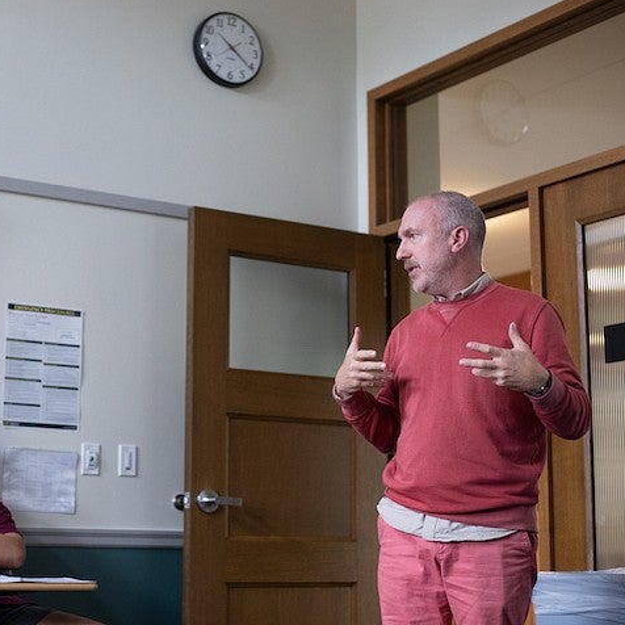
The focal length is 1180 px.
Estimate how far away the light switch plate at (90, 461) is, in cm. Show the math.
Endpoints: (91, 443), (90, 476)
Real size ~ 11.5 cm
Apparent size = sqrt((91 - 90)**2 + (476 - 443)**2) = 33 px
Distance from the camera = focal length * real size / apparent size = 1180 * 11.5 / 33 = 411.2 cm
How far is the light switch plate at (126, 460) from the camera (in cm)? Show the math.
Endpoints: (128, 444), (127, 477)
Real size ~ 11.7 cm
Apparent size = sqrt((128 - 127)**2 + (477 - 444)**2) = 33 px
Distance from the camera = focal length * real size / apparent size = 1180 * 11.7 / 33 = 418.4 cm
